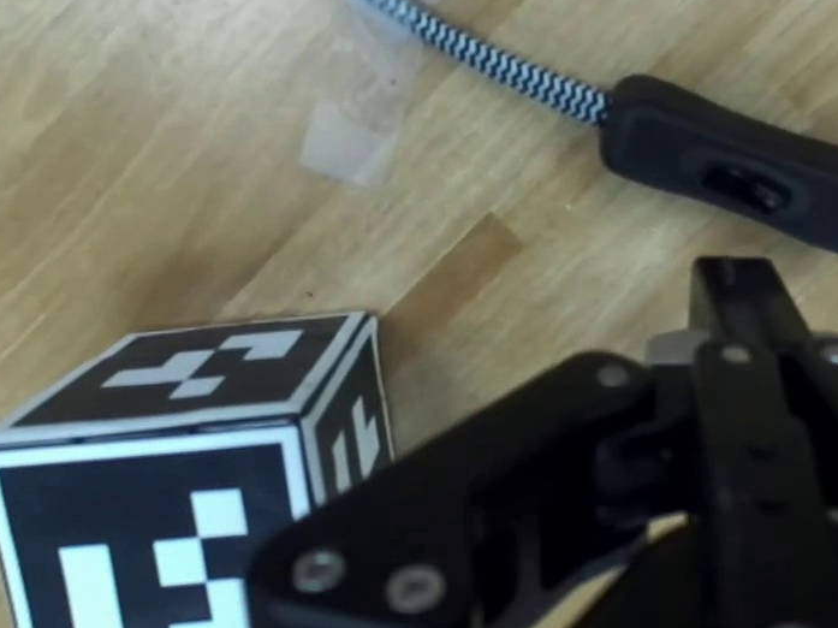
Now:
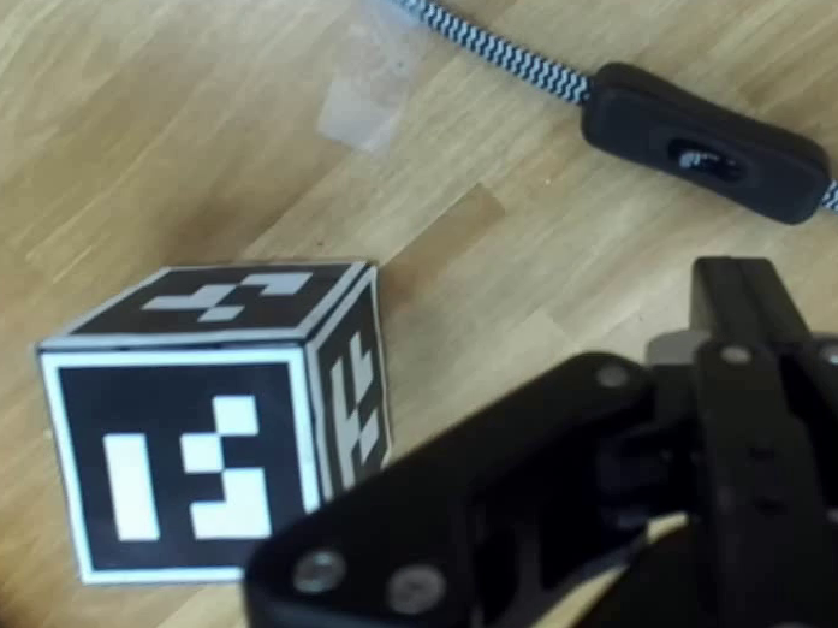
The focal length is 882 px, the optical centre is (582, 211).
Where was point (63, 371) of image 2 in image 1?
[4, 473]
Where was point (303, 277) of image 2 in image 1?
[293, 336]
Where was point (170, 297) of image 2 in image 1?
[136, 371]
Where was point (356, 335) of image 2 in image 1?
[358, 400]
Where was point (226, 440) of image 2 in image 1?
[209, 545]
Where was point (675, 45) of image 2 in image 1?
[704, 41]
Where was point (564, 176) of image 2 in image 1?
[586, 199]
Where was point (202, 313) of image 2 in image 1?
[174, 388]
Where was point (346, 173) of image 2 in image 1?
[337, 211]
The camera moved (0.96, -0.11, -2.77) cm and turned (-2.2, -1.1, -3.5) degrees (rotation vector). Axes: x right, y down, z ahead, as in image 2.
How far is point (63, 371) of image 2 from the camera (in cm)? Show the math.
Same point in image 1: (4, 473)
Lens distortion: small
Without the rotation = (4, 473) rotated by (2.2, 1.1, 3.5) degrees = (20, 399)
Shift in x = 20 - 63 = -43 px
Pixels from centre = 20 - 582 = -562 px
Depth = (focal length * move right - pixels from centre * move ahead) / shift = (882 * 0.96 - (-562) * (-2.77)) / (-43) = (846.72 - 1556.74) / (-43) = -710.02 / (-43) = 16.5 cm
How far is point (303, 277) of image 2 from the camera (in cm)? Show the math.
Same point in image 1: (293, 336)
Lens distortion: small
Without the rotation = (293, 336) rotated by (2.2, 1.1, 3.5) degrees = (307, 284)
Shift in y = 284 - 277 = 7 px, too small to triangulate
Estimated depth ≈ 20.4 cm
